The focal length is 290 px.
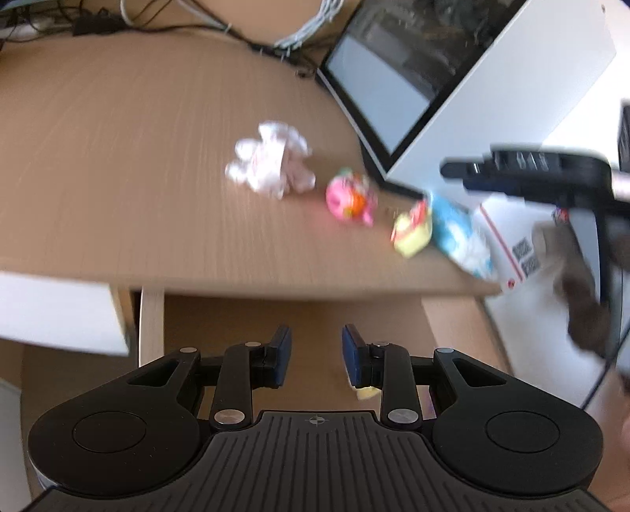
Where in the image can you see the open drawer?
[276,315]

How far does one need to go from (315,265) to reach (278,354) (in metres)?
0.136

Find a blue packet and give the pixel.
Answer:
(457, 236)

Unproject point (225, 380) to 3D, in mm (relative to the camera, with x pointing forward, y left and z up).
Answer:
(78, 26, -33)

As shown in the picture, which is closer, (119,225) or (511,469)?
(511,469)

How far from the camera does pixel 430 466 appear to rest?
43mm

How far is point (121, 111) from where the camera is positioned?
0.239 m

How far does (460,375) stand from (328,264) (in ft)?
0.566

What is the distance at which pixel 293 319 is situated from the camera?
340 mm

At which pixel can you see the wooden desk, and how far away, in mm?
[118,158], 210 mm

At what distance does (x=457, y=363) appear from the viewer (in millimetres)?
87

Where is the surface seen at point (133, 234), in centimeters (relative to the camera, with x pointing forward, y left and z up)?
(18.5, 13.5, 2.5)

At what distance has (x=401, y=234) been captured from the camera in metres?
0.274

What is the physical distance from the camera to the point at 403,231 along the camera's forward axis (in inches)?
10.72

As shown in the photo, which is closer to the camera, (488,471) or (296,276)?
(488,471)

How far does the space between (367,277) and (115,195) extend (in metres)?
0.227

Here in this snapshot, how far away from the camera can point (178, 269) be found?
188 mm

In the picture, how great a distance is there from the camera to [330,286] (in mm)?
232

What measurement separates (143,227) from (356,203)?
0.579 feet

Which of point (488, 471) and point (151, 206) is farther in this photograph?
point (151, 206)
